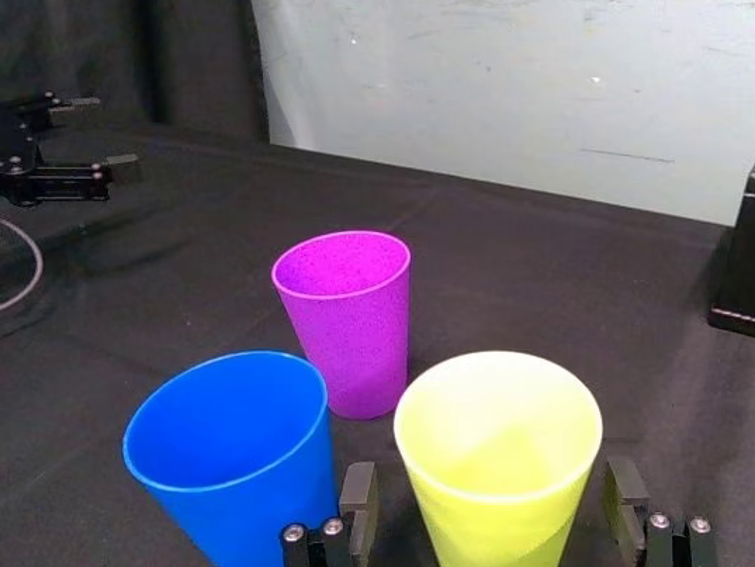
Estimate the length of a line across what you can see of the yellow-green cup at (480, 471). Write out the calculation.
True size ≈ 5.1 cm
Opposite edges: (408, 474), (591, 468)
Apparent size = √((591 - 408)² + (474 - 468)²) = 183 px
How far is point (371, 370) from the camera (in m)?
0.27
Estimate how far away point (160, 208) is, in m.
0.53
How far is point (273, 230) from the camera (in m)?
0.48
